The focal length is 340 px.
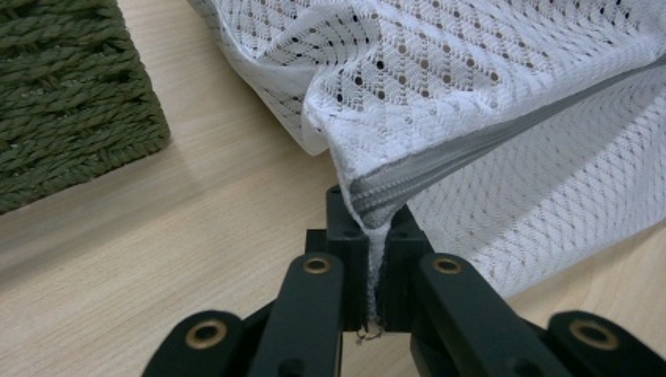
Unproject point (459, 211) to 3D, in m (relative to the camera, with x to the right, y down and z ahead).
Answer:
(0.050, 0.009, 0.134)

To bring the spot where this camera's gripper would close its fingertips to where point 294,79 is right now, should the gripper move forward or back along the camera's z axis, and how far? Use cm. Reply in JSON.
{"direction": "forward", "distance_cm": 2.3}

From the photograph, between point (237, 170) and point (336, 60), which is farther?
point (237, 170)

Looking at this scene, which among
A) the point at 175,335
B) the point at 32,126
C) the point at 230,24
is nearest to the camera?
the point at 175,335

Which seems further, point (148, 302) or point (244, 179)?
point (244, 179)

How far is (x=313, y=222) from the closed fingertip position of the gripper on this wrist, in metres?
0.05

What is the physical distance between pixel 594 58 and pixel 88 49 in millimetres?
201

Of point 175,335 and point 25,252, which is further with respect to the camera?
point 25,252

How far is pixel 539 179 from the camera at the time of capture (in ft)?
0.53

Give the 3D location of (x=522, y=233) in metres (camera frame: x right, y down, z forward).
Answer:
(0.079, 0.018, 0.141)

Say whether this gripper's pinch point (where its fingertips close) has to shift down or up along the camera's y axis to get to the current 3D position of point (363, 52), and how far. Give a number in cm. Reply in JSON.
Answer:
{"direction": "up", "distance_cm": 6.0}

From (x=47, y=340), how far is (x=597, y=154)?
25.0cm

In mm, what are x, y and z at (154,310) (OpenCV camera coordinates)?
(-66, 45, 125)

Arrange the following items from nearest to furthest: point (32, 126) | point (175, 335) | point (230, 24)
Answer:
point (175, 335) < point (32, 126) < point (230, 24)

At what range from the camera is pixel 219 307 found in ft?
0.42

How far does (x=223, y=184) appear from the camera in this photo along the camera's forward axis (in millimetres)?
162

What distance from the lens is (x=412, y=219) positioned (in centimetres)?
9.0

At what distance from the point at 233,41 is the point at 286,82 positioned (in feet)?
0.11

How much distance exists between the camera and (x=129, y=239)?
140 millimetres

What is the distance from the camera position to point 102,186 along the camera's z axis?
0.499 ft

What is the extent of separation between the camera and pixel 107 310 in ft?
0.40

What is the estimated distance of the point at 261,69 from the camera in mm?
142

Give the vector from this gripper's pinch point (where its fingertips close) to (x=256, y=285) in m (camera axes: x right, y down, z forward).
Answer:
(-0.040, 0.031, 0.023)

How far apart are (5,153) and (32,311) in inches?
2.27

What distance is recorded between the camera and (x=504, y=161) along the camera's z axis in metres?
0.15

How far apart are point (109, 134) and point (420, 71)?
0.13 m
